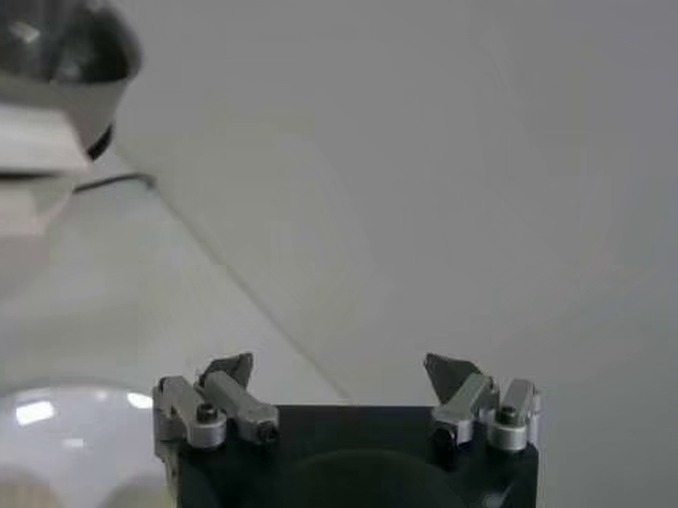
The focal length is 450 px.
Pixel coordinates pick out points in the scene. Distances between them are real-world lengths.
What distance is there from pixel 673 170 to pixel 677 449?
0.803 ft

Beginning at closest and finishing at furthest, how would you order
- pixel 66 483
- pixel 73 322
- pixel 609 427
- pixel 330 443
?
pixel 330 443 → pixel 66 483 → pixel 73 322 → pixel 609 427

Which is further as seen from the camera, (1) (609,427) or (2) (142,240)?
(2) (142,240)

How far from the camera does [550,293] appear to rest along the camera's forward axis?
439 mm

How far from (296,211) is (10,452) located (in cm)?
37.2

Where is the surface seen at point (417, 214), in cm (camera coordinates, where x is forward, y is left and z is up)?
(48.8, -8.3, 4.2)

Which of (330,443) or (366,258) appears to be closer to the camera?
(330,443)

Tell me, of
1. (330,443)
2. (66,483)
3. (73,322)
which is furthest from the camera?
(73,322)

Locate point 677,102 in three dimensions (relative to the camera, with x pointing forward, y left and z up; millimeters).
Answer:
(369, -268, 120)

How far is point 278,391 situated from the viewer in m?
0.48

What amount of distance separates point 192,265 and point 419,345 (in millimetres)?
276

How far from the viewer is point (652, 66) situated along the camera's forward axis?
0.37 m

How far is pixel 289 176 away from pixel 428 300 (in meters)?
0.22

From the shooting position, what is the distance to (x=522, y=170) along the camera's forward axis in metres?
0.43

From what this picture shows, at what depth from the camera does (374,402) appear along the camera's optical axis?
553 mm

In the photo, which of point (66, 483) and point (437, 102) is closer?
point (66, 483)

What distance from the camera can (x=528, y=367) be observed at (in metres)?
0.46

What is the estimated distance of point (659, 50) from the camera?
1.208 ft

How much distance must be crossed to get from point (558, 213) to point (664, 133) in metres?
0.10

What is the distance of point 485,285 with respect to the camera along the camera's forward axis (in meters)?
0.47

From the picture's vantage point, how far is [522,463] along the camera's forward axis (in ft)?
0.47

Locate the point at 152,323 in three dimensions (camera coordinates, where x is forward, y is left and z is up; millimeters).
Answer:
(432, 182, -68)

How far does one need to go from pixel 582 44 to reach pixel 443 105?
0.12 meters
